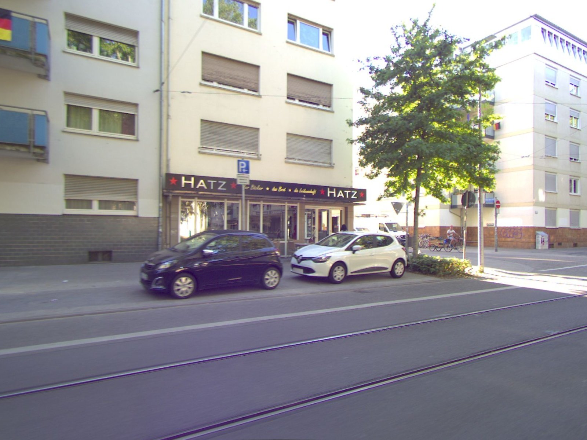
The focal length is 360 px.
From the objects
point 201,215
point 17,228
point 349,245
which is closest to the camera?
point 349,245

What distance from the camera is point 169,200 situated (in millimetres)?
14175

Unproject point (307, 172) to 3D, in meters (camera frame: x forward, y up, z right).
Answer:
(17.74, 2.26, 0.68)

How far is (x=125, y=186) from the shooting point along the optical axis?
13.5 m

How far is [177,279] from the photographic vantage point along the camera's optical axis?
25.7 feet

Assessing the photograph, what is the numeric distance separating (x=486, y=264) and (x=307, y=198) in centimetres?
816

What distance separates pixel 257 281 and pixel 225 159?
735 centimetres

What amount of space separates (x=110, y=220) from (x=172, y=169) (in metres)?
2.97

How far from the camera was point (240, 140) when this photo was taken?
16011 millimetres

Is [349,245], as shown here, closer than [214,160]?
Yes

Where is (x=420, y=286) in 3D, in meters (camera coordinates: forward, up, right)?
(9.73, -1.69, 3.36)

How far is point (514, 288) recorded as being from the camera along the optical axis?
9527 millimetres

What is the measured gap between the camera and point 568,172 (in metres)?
32.0

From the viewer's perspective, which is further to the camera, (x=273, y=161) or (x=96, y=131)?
(x=273, y=161)

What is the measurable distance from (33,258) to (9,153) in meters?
3.42

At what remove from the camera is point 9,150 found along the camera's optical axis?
11.1 metres

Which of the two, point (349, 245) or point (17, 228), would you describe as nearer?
point (349, 245)

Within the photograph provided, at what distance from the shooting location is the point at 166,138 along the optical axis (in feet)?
46.2

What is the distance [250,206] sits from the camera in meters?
22.2

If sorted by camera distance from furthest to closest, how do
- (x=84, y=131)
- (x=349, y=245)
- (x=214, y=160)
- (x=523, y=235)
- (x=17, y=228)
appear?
(x=523, y=235)
(x=214, y=160)
(x=84, y=131)
(x=17, y=228)
(x=349, y=245)

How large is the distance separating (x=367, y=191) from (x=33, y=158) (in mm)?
32264

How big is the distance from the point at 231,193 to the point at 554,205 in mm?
28626

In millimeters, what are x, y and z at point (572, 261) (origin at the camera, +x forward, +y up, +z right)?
(16668, -1820, 12536)
